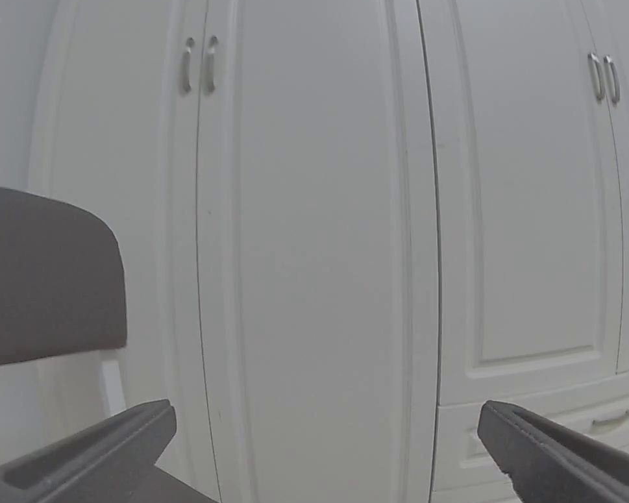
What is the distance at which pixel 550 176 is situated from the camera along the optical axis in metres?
0.515

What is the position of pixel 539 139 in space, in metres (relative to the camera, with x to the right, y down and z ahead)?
(0.405, -0.201, 0.515)

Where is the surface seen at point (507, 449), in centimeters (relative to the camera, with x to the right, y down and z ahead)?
(5.0, 5.3, 7.3)

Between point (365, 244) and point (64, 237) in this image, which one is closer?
point (64, 237)

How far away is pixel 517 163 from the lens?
0.518 metres

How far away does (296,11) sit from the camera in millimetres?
531

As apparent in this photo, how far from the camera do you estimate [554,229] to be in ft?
1.696

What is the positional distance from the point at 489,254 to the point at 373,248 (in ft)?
0.655

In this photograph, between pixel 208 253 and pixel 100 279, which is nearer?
pixel 100 279

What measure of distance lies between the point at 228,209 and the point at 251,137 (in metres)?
0.126

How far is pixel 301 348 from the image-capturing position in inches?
21.36

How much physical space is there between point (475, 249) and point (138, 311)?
0.591 meters

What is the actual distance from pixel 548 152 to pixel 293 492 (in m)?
0.781

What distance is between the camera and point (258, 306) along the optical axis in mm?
545

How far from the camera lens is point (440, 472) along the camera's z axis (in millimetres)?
533

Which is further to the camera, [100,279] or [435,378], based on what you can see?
[435,378]

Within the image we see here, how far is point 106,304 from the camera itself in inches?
16.24

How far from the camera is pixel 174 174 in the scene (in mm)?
548

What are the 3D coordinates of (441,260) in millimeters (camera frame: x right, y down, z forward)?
(207, 15, 528)

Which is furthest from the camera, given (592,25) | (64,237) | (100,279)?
(592,25)

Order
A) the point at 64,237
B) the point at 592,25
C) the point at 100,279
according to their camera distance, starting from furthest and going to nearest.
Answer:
the point at 592,25 → the point at 100,279 → the point at 64,237

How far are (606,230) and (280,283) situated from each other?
61.9 cm

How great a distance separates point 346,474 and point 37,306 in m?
0.553
